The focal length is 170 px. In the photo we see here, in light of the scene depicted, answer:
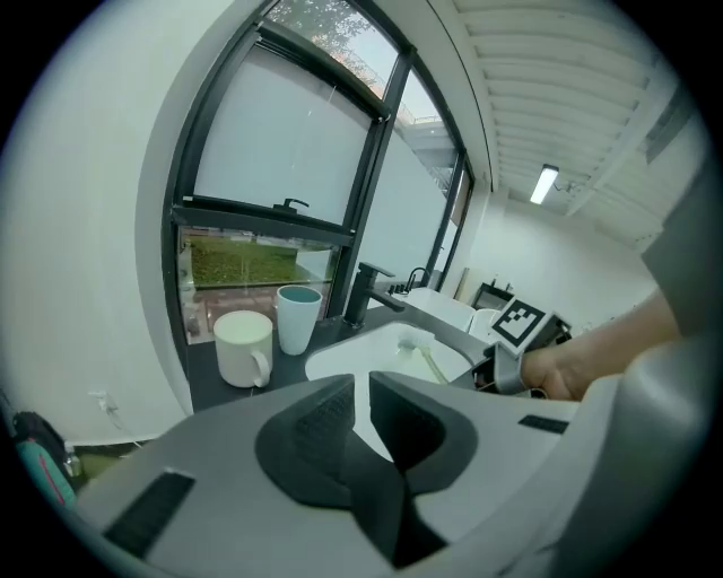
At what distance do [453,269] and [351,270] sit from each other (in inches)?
115.74

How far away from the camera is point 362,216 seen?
112.9cm

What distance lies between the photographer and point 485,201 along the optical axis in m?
2.890

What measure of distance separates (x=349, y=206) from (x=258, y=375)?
112.7 centimetres

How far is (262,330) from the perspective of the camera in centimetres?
26.5

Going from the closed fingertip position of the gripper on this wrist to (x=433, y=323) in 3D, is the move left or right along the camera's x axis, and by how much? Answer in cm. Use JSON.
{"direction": "right", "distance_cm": 29.1}

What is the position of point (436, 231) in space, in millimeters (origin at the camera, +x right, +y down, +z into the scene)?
(1141, -875, 2485)

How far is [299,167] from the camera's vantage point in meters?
0.771

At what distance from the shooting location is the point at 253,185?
650 millimetres

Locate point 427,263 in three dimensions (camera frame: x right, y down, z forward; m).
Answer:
(1.039, -0.393, 2.667)

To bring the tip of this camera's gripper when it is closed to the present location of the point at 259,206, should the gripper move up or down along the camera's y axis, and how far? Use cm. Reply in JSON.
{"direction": "up", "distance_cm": 43.1}

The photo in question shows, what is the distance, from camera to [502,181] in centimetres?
285.1

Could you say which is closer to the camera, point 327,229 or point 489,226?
point 327,229

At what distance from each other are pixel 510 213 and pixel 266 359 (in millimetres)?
4792

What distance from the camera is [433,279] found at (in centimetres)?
311.8

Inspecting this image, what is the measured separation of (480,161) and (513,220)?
1.629 m

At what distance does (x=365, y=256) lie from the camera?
1.442 m

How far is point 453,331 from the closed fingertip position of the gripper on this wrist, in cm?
68.9

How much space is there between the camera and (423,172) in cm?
161.3

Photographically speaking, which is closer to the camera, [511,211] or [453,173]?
[453,173]

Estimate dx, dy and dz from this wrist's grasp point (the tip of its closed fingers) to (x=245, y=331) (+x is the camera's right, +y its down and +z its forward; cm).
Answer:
(-20.5, 2.0, 13.8)

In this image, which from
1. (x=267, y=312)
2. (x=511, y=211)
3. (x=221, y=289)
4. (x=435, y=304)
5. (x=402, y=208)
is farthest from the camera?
(x=511, y=211)

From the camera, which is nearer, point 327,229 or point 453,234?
point 327,229

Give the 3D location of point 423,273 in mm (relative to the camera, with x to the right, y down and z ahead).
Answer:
(966, -228, 2688)

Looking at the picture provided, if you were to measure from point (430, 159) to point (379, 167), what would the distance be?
111.4 centimetres

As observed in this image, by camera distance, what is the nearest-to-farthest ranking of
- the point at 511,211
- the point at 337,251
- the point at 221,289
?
the point at 221,289 < the point at 337,251 < the point at 511,211

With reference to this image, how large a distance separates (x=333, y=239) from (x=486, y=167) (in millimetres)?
3455
